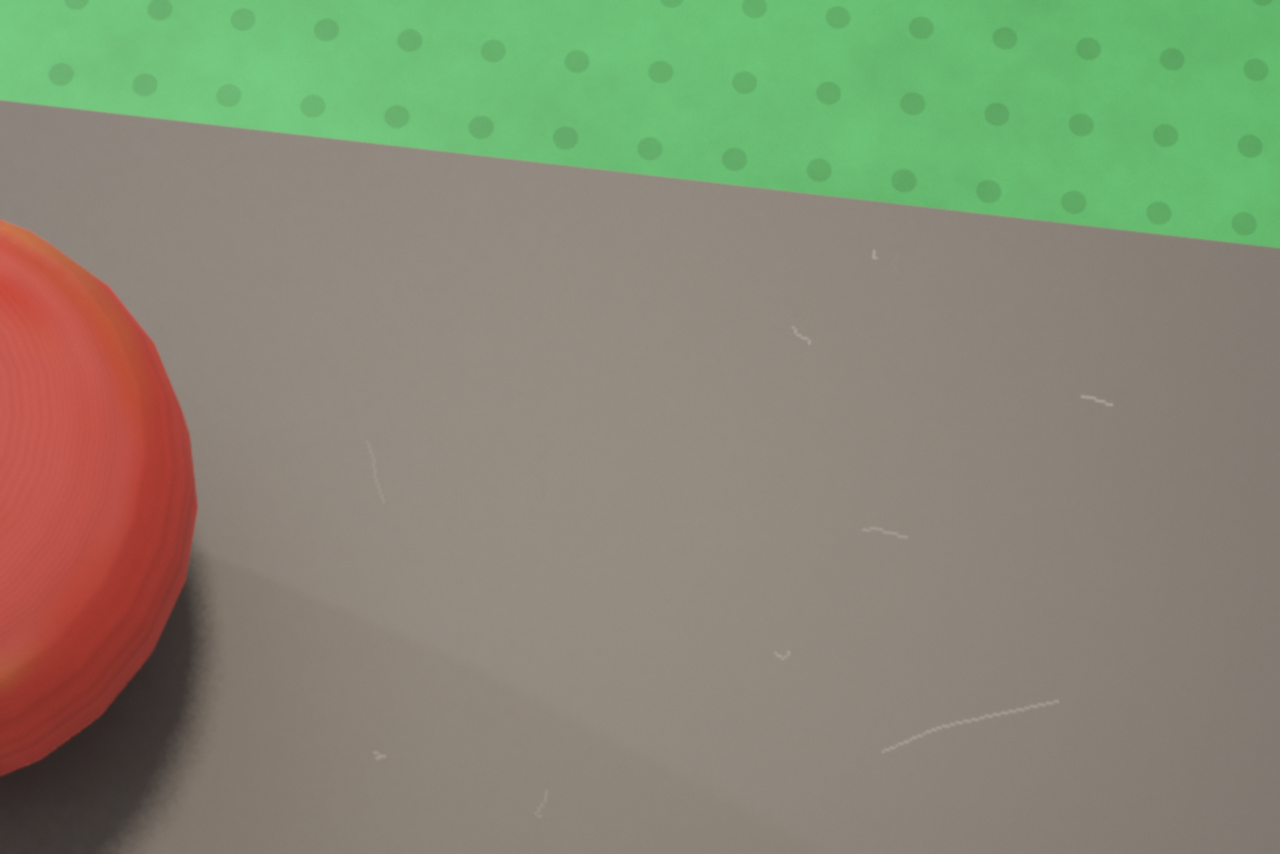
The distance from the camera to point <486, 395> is 507 mm.
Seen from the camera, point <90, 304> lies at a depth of 450 mm.
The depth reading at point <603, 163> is 1769 mm.
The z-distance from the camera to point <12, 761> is 452 mm.
